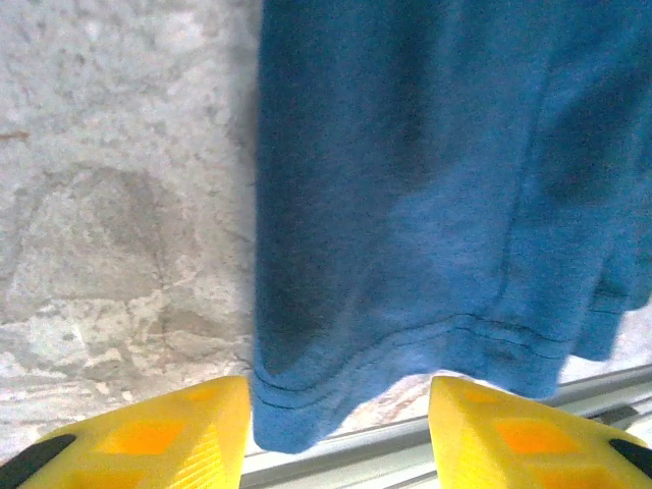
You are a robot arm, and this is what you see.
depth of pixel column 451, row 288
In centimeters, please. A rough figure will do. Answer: 12
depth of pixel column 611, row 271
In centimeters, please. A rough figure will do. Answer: 13
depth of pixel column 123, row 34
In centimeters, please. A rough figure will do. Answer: 6
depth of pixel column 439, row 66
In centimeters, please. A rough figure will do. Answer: 8
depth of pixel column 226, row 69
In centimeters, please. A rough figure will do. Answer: 7
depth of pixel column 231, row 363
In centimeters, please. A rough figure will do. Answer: 11
